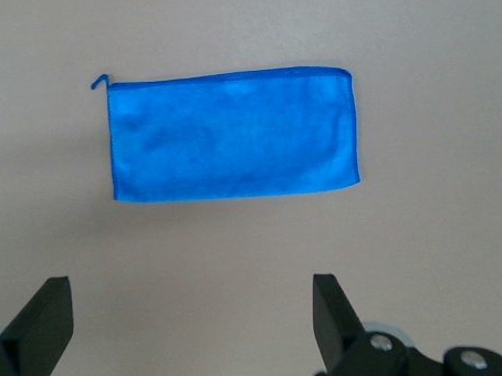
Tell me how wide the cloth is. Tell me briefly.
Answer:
Somewhere near 150 mm.
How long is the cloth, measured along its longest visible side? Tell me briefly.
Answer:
Estimated 296 mm.
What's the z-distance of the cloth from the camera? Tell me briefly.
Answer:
It's 520 mm away.
